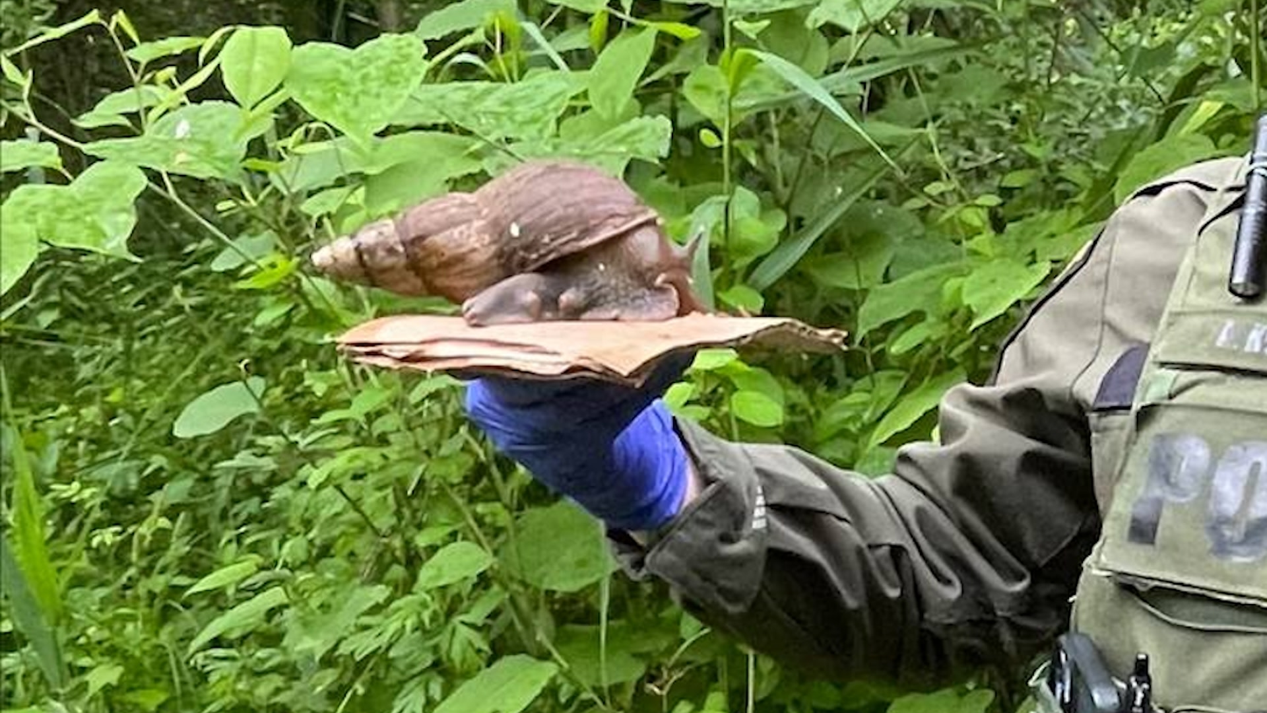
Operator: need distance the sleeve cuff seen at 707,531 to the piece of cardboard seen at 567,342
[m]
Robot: I get 0.30 m.
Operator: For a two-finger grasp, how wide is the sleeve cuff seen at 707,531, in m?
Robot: 0.09 m wide.
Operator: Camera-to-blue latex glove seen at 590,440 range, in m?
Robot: Maybe 1.52 m.
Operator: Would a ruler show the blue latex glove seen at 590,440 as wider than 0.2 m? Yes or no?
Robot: No.
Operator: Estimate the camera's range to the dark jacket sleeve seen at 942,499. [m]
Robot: Close to 1.73 m.
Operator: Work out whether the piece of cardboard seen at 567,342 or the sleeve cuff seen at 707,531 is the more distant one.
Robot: The sleeve cuff, by depth.
